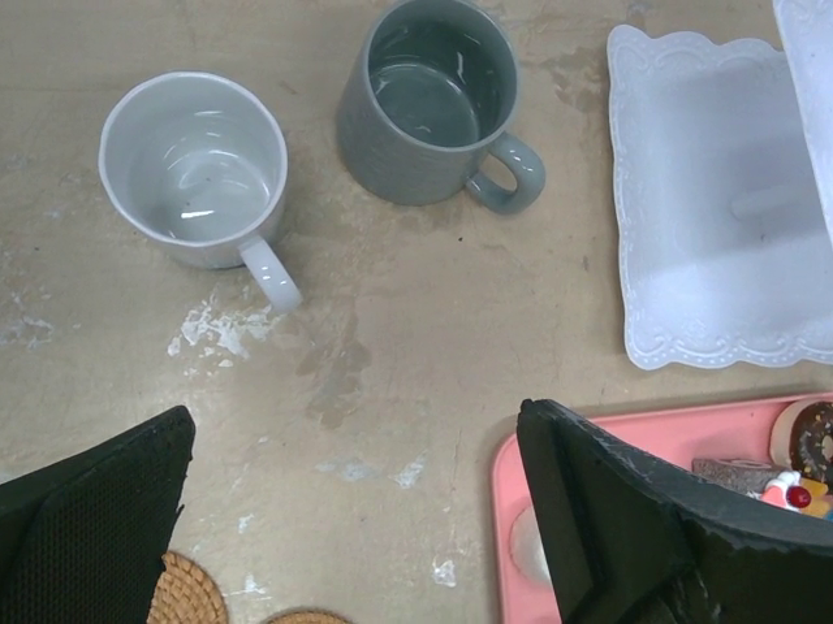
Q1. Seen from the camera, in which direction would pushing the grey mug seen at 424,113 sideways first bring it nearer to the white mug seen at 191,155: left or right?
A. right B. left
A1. B.

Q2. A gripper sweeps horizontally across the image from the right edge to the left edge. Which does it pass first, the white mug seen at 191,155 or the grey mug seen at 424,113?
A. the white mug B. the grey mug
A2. B.

